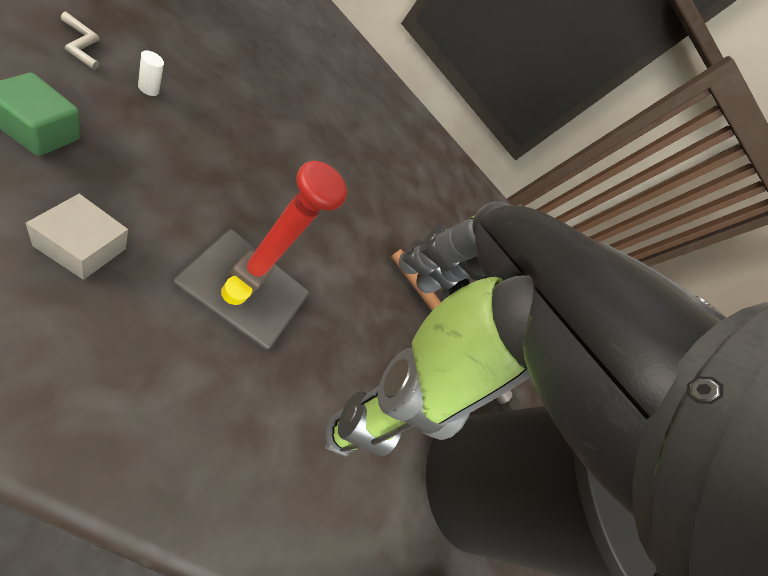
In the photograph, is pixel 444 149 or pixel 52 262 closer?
pixel 52 262

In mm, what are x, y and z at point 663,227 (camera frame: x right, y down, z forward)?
(976, -211, 1193)

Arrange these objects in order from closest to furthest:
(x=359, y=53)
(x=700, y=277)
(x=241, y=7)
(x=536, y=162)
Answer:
(x=241, y=7), (x=359, y=53), (x=700, y=277), (x=536, y=162)

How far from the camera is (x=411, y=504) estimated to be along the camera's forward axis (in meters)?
0.315

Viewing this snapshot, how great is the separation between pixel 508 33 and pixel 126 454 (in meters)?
2.074

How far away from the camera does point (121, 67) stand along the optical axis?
302 mm

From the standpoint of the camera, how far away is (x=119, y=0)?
0.325 metres

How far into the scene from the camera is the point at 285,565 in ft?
0.785

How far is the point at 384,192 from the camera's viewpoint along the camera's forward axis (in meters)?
0.462

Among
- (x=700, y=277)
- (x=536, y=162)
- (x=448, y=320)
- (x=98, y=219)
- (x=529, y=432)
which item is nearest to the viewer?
(x=448, y=320)

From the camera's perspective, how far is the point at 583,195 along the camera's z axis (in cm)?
210.1

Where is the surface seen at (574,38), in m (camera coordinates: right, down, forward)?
(0.868, -1.137, 1.557)

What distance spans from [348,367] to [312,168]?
20.6 cm

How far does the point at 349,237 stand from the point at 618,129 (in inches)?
42.66

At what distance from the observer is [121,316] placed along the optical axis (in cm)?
23.5

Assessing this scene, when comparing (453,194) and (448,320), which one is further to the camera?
(453,194)

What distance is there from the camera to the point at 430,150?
0.580 m

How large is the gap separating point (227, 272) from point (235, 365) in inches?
3.00

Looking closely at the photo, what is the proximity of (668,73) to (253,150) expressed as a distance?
2095mm

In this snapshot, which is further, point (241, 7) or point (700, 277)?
point (700, 277)

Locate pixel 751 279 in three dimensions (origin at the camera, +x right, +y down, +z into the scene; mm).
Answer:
(1313, -30, 1220)

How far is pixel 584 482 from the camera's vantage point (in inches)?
8.71

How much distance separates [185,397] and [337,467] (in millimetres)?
133
